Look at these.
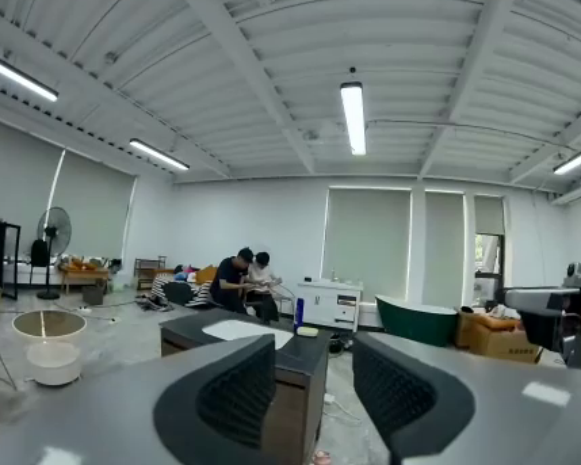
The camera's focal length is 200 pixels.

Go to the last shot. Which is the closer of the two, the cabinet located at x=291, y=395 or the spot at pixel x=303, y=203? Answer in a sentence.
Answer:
The closer one is the cabinet located at x=291, y=395.
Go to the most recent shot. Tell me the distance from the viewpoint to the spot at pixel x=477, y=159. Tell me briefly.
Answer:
248 cm.
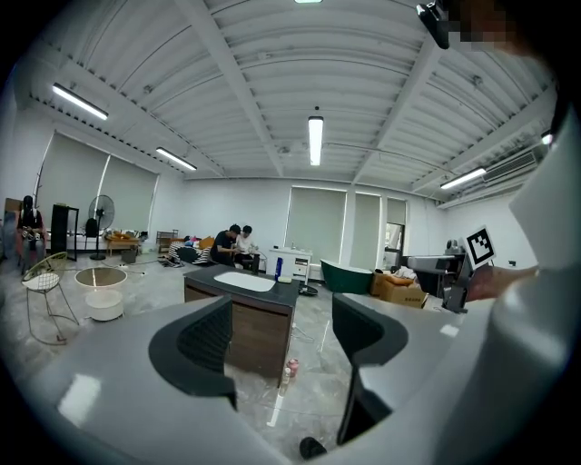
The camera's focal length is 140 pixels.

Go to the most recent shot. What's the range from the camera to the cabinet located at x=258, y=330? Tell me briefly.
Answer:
74 cm.
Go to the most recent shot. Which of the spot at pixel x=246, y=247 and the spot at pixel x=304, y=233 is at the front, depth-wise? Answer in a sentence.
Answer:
The closer one is the spot at pixel x=246, y=247.
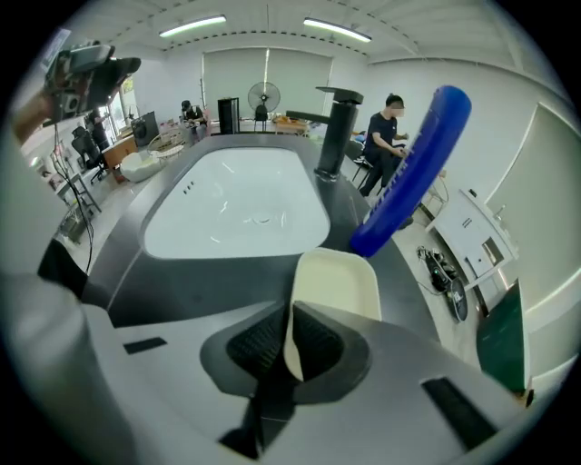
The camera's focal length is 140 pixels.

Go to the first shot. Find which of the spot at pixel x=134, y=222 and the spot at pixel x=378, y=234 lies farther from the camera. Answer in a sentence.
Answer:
The spot at pixel x=134, y=222 lies farther out.
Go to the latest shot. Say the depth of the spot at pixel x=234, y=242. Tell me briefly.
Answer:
Close to 17 cm.
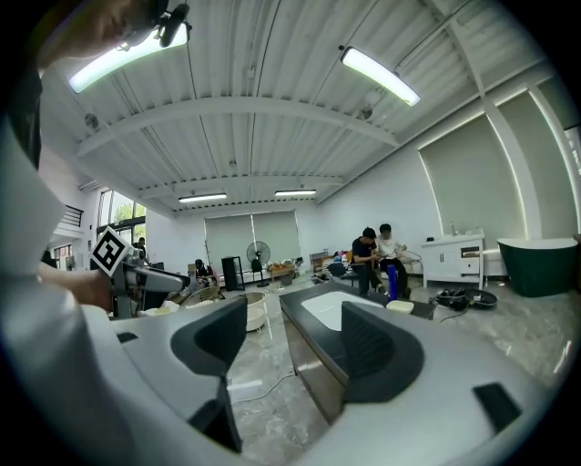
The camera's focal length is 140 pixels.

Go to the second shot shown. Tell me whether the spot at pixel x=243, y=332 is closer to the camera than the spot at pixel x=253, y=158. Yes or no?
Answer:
yes
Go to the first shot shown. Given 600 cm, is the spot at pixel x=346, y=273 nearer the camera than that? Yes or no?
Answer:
yes
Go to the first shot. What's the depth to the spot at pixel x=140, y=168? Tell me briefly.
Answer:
Somewhere near 440 cm.
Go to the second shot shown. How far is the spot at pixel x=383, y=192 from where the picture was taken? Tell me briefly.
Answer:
356 cm, roughly.
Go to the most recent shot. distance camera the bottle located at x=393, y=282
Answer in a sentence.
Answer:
The depth is 52 cm.
